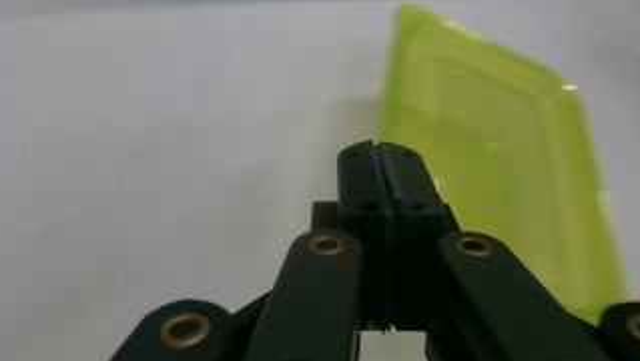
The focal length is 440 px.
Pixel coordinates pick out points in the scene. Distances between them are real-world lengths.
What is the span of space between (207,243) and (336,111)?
105 mm

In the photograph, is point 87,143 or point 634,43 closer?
point 87,143

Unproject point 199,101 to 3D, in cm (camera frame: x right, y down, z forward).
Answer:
(-5.7, -3.8, 21.2)

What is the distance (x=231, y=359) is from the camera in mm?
62

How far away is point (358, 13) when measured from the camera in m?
0.30

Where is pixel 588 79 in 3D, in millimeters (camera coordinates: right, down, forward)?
(228, -86, 355)

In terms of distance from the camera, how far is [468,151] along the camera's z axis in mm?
244

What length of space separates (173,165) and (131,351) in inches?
5.45

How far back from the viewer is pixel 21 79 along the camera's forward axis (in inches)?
7.41

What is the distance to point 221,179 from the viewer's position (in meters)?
0.19

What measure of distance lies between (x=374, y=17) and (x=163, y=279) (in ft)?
0.75

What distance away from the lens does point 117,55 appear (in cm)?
21.2

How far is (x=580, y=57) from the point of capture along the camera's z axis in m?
0.37

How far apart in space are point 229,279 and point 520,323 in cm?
12.8

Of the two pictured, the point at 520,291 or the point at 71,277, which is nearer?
the point at 520,291

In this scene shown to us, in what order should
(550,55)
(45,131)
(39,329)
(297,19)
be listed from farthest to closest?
(550,55), (297,19), (45,131), (39,329)

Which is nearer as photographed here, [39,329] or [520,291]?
[520,291]

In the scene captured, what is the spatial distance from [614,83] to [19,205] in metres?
0.43

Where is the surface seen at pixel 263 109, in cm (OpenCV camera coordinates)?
(-2.8, -3.6, 22.2)

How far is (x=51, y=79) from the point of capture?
193mm

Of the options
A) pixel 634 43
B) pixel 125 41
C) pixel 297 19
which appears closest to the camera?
pixel 125 41

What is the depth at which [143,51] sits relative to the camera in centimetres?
21.9

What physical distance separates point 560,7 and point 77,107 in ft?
1.43
